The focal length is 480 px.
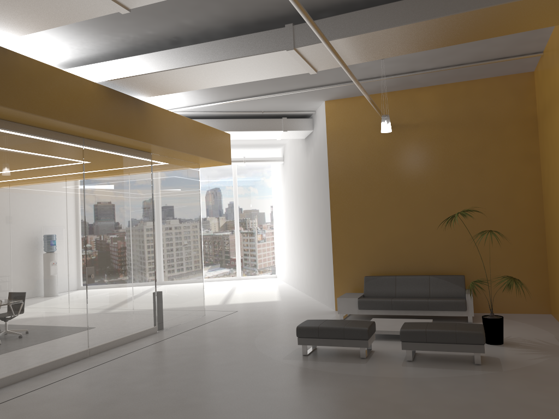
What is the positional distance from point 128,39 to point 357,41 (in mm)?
3183

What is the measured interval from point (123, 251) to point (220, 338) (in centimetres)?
217

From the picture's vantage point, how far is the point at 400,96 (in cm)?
989

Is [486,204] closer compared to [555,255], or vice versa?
[555,255]

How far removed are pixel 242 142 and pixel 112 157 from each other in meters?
7.16

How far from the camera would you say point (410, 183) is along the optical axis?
977 centimetres

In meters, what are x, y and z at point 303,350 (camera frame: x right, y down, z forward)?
(0.33, 1.95, 6.69)

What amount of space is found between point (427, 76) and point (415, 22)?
12.3 feet

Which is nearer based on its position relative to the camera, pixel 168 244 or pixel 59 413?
pixel 59 413

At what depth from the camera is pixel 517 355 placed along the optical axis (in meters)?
6.20

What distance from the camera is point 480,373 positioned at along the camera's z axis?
5552 millimetres

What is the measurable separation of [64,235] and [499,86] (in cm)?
810

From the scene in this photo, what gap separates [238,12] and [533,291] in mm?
7143

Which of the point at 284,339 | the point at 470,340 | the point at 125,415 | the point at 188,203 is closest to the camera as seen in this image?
the point at 125,415

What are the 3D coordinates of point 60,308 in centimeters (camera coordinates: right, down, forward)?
(-305, 138, 674)

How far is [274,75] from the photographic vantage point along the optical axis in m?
7.08

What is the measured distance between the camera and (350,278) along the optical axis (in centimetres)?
1015

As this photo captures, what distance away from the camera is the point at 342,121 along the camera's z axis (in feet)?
33.8

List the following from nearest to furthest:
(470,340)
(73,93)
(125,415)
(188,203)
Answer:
1. (125,415)
2. (470,340)
3. (73,93)
4. (188,203)

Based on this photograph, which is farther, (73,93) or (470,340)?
(73,93)

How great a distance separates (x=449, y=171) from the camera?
9.51 metres

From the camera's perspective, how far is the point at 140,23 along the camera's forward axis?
6257 mm

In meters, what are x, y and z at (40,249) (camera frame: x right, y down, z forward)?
(-3.21, 0.53, 6.49)
